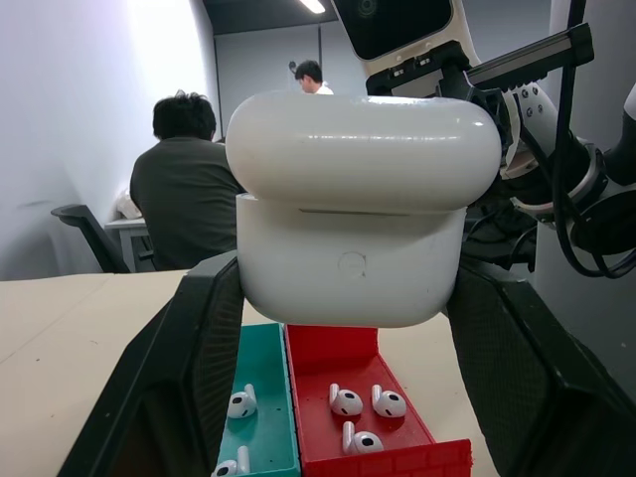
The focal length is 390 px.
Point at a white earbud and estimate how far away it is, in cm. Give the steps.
Location: (345, 402)
Edge pixels: (329, 399), (361, 399)
Size in the image = 361 - 329 = 32 px
True size ~ 2.3 cm
Depth = focal length * true size / size in the image = 390 * 2.3 / 32 = 28.0 cm
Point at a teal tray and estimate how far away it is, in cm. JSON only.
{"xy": [268, 432], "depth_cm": 25.5}
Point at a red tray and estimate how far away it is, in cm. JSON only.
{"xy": [407, 436], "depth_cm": 24.4}
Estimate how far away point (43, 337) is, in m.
0.41
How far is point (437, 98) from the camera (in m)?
0.08
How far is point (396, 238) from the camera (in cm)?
8.4
